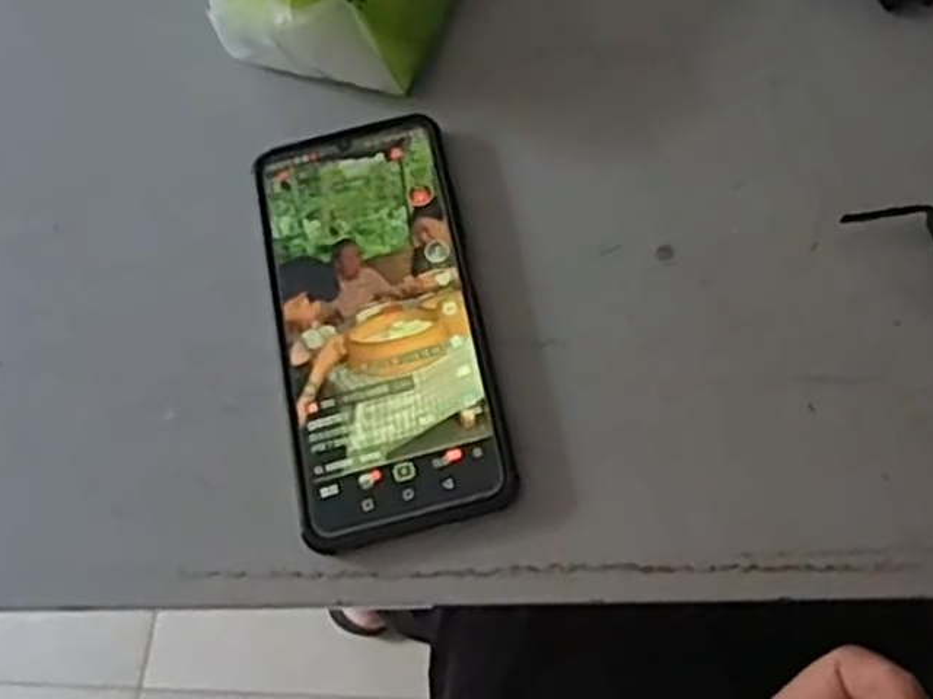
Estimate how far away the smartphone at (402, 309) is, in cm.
39.0
